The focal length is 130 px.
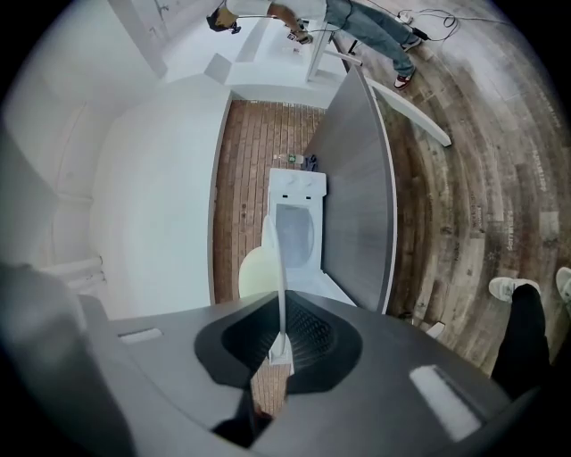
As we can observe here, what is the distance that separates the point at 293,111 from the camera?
107.0cm

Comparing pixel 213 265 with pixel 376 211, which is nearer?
pixel 376 211

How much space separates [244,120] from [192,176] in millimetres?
694

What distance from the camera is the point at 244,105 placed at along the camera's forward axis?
101.3 centimetres

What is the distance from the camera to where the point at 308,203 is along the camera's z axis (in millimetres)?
590

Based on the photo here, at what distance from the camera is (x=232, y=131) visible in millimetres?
1006

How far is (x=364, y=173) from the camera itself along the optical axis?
1.123 feet

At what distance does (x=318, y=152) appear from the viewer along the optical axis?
0.679 m

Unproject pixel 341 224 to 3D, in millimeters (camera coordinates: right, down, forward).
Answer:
(200, -9, 466)

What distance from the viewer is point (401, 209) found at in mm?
896

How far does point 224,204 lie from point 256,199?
0.855 feet

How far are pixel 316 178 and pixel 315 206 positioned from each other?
0.122 metres

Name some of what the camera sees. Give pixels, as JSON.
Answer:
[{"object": "plate", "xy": [276, 268]}, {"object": "open microwave", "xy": [299, 228]}]

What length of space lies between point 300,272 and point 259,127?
122.3 centimetres

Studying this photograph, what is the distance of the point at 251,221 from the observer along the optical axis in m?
1.036

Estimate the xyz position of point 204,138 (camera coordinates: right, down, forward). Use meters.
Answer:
(-0.629, -0.685, 0.847)

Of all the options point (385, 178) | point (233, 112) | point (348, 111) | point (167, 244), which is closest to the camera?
point (385, 178)

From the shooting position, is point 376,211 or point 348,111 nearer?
point 376,211
